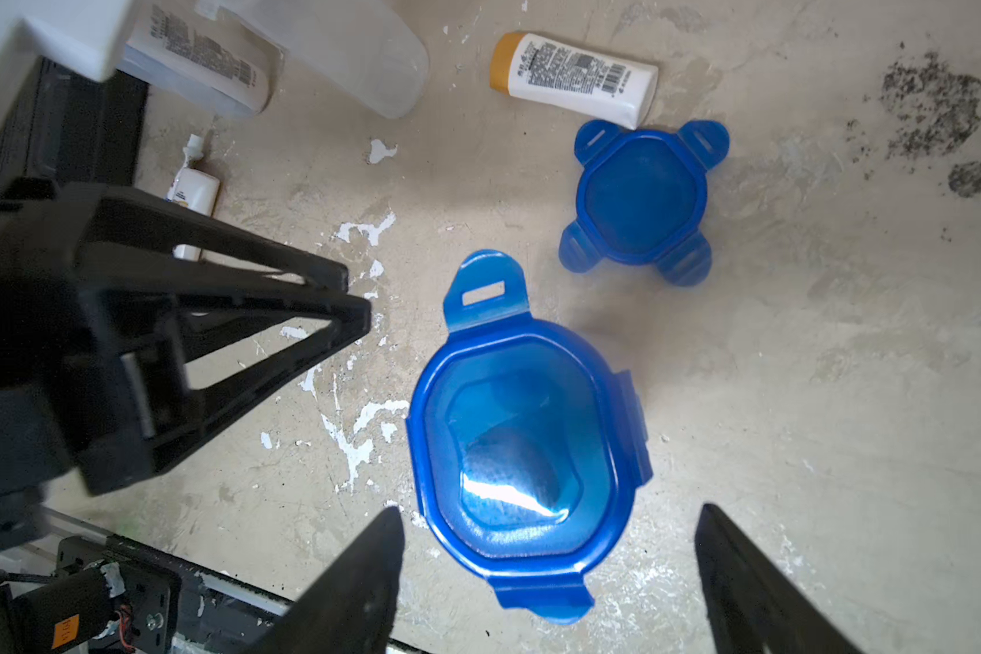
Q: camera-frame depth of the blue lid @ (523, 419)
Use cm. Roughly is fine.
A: ~13cm
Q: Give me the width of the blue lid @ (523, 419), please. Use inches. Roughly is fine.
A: ~3in
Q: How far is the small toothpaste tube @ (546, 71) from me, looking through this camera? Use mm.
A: ~270mm
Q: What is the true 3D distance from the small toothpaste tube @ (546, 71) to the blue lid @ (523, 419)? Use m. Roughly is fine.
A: ~0.23m
